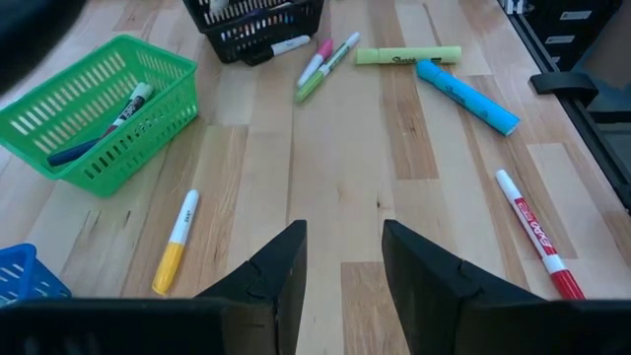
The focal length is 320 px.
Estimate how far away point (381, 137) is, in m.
0.308
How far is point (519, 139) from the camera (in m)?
0.299
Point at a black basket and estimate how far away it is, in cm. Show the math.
Pixel: (240, 28)
Edges: (200, 31), (315, 31)
Apparent size = 315 − 200 = 115 px
Real size ≈ 13.7 cm
Distance = focal length × real size ÷ apparent size = 320 × 13.7 ÷ 115 = 38.1 cm
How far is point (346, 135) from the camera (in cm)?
31.2
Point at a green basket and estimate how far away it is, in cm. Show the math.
Pixel: (64, 113)
Edges: (66, 69), (149, 158)
Apparent size = √((149 − 66)² + (158 − 69)²) = 122 px
Real size ≈ 11.8 cm
Distance = focal length × real size ÷ apparent size = 320 × 11.8 ÷ 122 = 31.0 cm
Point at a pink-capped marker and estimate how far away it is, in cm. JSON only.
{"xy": [325, 50], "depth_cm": 37.1}
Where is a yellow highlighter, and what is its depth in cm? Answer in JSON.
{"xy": [168, 269], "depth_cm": 23.5}
